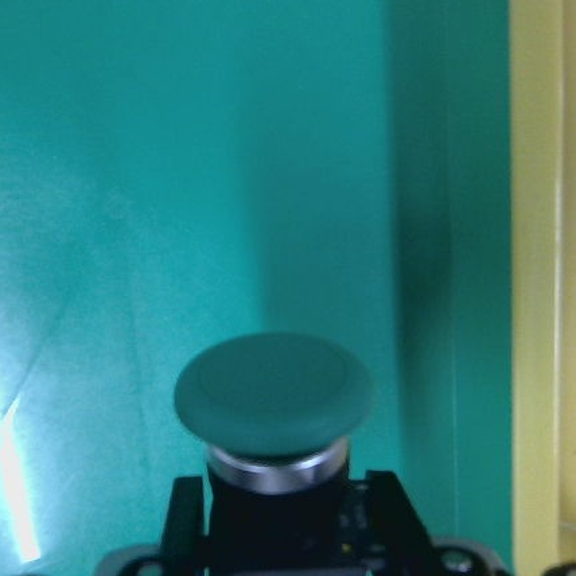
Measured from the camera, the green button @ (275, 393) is 12.9cm away.
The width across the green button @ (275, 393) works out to 4.1cm.
